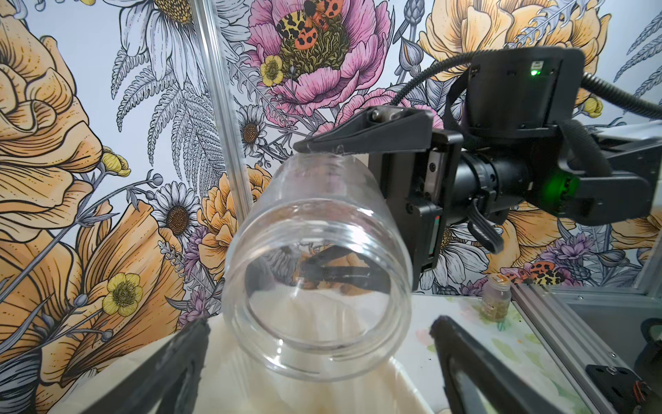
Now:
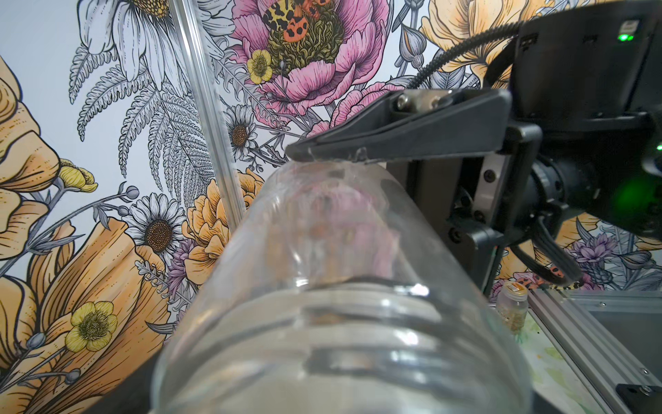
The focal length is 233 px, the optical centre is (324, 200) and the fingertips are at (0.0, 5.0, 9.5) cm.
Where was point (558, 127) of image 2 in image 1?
[497, 135]
